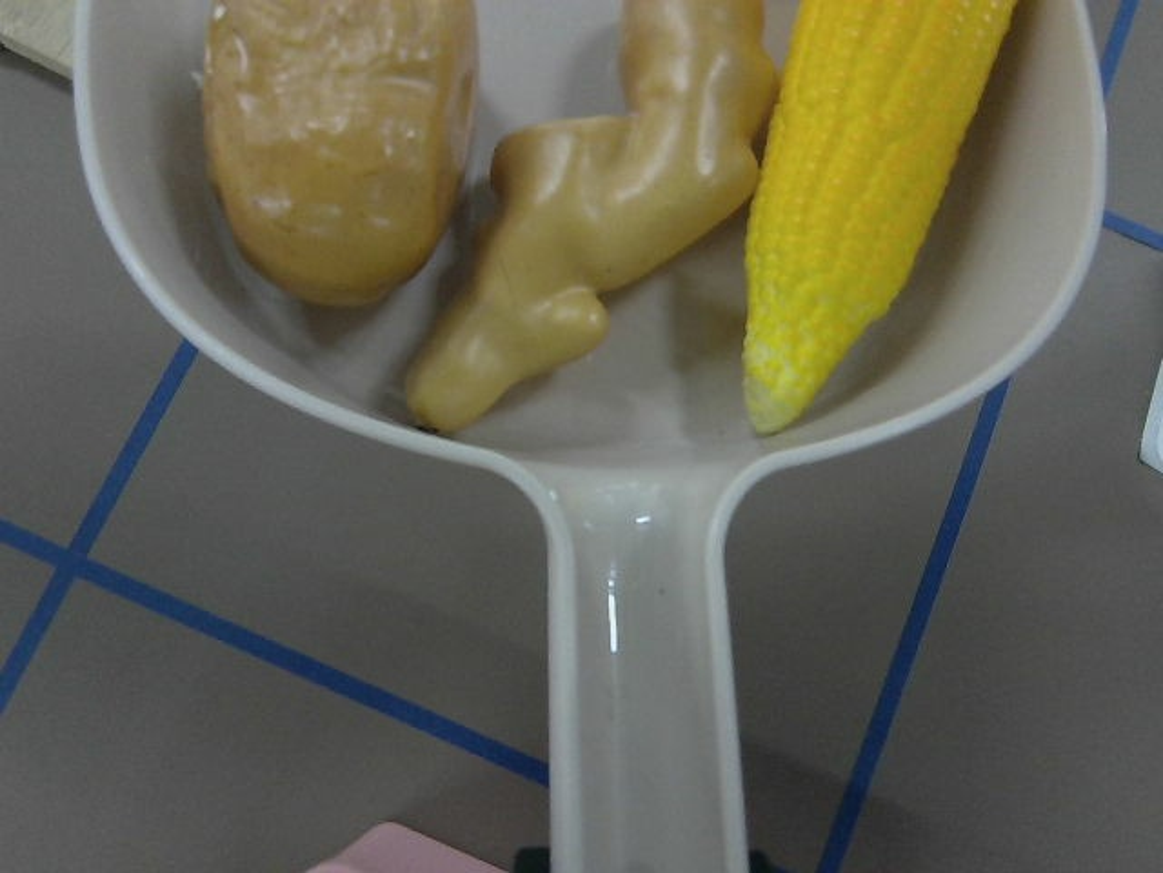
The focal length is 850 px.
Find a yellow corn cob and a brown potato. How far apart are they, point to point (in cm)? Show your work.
Yellow corn cob: pixel (885, 77), depth ≈ 16.9 cm
Brown potato: pixel (337, 100), depth ≈ 15.3 cm
Difference in the image plane ≈ 10.6 cm
Depth difference = 16.9 - 15.3 = 1.6 cm
Distance = sqrt(difference in the image plane^2 + depth difference^2) = sqrt(10.6^2 + 1.6^2) = 10.7 cm
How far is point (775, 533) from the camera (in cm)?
43.6
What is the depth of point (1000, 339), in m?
0.157
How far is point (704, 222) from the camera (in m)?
0.182
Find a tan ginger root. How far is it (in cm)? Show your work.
Pixel: (604, 195)
Edges: (507, 137), (655, 268)
Apparent size = sqrt((655 - 507)^2 + (268 - 137)^2) = 198 px
True size ≈ 4.2 cm
Distance from the camera = focal length * true size / apparent size = 850 * 4.2 / 198 = 18.0 cm
